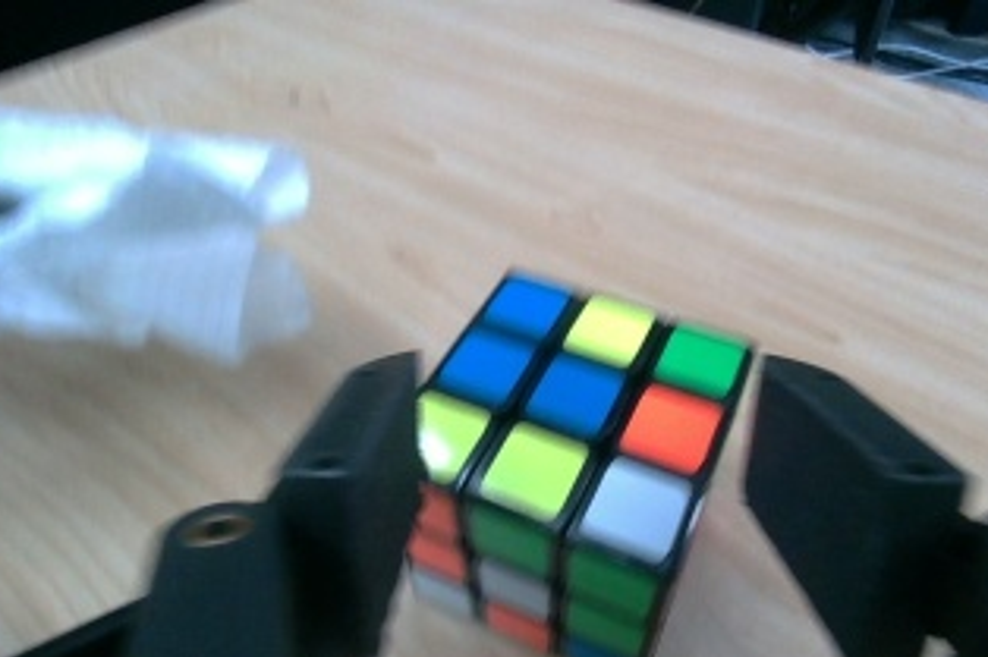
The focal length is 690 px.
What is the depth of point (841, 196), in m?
0.27
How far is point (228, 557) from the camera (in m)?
0.06
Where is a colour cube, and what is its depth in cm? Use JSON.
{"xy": [567, 485], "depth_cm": 11.5}
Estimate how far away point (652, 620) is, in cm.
11.8
